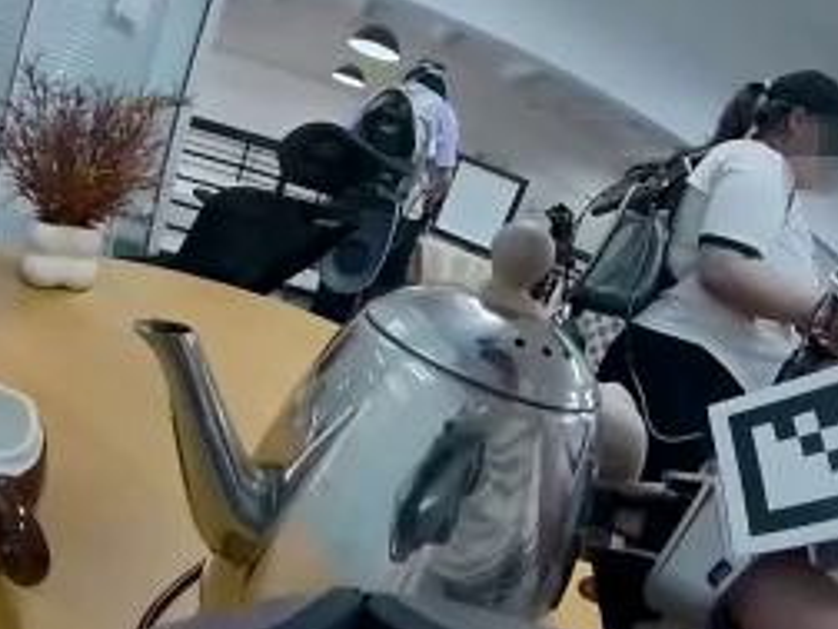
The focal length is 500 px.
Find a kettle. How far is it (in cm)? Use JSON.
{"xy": [430, 460], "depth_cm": 14.4}
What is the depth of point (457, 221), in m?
2.573
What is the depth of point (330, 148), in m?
0.899
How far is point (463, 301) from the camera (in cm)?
15.8
